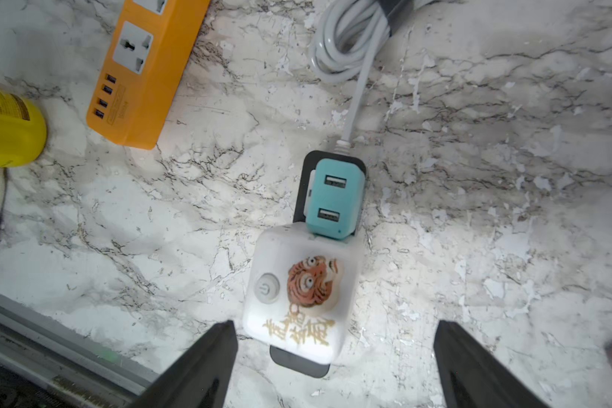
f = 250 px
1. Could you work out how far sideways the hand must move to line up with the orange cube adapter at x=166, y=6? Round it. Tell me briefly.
Approximately 0.14 metres to the left.
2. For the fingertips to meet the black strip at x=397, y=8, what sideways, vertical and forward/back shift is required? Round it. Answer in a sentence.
It's 0.05 metres to the right, 0.12 metres up and 0.15 metres forward.
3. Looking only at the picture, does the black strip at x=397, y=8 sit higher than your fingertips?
Yes.
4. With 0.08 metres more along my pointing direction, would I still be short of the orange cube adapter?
yes
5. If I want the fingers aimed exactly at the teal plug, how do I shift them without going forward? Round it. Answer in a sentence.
Adjust 0.01 metres to the right and 0.03 metres up.
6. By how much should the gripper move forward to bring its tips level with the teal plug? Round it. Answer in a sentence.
It's 0.07 metres.
